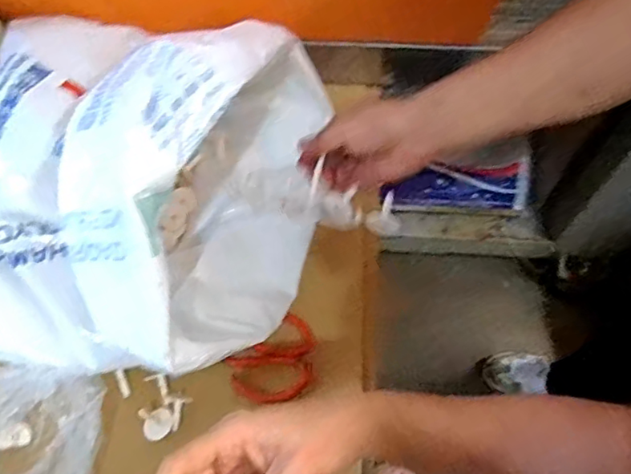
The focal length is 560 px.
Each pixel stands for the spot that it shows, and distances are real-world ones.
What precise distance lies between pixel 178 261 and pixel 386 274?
0.96 meters

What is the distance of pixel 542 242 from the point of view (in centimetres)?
135.3

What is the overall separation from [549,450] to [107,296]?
1.245 feet

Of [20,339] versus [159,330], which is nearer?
[159,330]

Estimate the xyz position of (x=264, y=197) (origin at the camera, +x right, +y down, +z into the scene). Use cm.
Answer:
(-6.4, -4.8, 70.3)

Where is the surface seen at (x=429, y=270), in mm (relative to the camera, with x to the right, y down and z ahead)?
(310, 93, 1535)

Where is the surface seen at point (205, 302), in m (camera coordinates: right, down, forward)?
(-0.120, 0.072, 0.613)

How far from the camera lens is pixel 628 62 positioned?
46.3 centimetres

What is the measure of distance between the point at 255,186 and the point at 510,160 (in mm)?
762

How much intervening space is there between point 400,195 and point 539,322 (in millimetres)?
494

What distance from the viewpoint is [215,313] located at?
60.2 centimetres

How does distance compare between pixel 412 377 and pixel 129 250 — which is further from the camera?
pixel 412 377

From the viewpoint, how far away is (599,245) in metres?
1.26

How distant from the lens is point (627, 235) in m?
1.18

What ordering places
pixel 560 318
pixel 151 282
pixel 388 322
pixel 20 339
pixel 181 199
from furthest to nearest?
pixel 388 322, pixel 560 318, pixel 181 199, pixel 20 339, pixel 151 282

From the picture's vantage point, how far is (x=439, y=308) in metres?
1.56

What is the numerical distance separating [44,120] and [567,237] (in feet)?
3.73

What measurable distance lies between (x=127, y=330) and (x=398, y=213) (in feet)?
3.18

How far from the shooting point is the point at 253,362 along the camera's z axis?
2.065ft

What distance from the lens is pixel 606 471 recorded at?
0.36 metres

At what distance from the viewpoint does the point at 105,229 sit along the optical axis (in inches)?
19.65

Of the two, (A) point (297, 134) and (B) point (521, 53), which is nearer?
(B) point (521, 53)

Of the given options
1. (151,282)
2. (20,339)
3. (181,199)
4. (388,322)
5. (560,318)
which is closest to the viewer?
(151,282)
